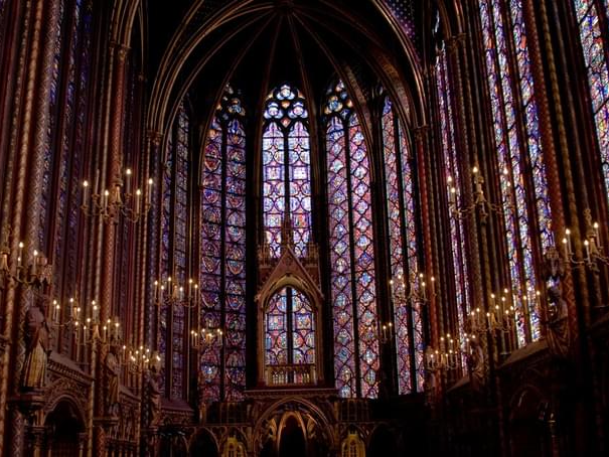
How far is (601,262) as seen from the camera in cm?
1559

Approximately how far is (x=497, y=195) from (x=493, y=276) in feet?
7.49

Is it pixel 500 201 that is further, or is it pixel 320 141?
pixel 320 141

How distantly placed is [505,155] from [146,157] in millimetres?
13950

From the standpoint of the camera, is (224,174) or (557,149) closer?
(557,149)

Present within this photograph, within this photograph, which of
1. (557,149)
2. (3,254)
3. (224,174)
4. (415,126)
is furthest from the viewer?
(224,174)

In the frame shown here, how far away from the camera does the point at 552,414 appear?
63.0ft

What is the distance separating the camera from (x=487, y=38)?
23.3 meters

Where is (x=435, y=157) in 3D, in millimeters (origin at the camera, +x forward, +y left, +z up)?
(28782, -4794, 2601)

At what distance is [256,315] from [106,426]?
516 inches

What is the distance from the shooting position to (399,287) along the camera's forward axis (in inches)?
1262

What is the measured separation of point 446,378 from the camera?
86.3 feet

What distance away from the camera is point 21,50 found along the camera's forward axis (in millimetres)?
16190

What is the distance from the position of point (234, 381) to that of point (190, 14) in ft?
50.1

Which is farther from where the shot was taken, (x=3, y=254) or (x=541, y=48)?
(x=541, y=48)

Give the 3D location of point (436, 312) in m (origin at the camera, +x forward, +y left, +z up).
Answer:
(27.36, -4.59, -2.93)

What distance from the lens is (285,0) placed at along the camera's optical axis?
109 ft

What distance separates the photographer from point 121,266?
2569cm

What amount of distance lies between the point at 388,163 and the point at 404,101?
11.2 feet

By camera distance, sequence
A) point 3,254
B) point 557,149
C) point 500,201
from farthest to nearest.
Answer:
point 500,201 → point 557,149 → point 3,254

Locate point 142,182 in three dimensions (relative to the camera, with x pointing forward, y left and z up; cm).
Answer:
(2818, 586, 165)

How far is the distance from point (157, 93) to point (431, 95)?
10.7 metres

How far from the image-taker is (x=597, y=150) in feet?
53.6
